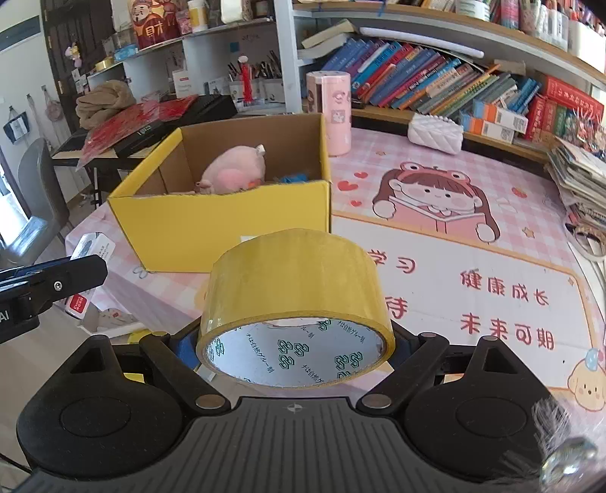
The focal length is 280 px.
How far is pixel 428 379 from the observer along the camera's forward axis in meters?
0.07

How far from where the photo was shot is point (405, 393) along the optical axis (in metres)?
0.06

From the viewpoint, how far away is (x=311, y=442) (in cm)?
4.4

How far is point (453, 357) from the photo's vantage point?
7.9cm

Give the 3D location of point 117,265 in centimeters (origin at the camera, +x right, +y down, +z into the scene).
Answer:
(-25.3, 1.9, 35.1)

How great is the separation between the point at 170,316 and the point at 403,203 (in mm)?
362

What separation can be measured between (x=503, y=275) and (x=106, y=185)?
1.80m

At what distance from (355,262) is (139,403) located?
8.6 cm

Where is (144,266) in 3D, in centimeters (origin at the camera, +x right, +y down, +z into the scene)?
(-19.1, 1.8, 32.8)

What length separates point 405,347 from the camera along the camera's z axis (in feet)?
0.32

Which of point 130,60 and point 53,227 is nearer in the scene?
point 130,60

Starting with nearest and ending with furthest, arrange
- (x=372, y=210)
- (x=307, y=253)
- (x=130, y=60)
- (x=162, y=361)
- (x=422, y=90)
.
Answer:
(x=162, y=361)
(x=307, y=253)
(x=372, y=210)
(x=422, y=90)
(x=130, y=60)

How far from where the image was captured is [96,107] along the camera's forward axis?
88.2 centimetres

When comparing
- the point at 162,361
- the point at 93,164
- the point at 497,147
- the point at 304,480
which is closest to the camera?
the point at 304,480

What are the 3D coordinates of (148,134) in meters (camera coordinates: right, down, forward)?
(-0.390, -0.318, 0.642)

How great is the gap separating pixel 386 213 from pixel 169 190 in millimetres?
320

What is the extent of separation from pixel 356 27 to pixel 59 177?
2635 millimetres

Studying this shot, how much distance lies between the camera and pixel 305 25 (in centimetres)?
60.4

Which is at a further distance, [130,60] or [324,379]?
[130,60]

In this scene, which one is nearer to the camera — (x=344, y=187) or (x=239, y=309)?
(x=239, y=309)

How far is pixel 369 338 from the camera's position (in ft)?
0.38

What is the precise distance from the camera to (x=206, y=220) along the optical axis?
0.27 metres

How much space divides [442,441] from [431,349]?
42 millimetres
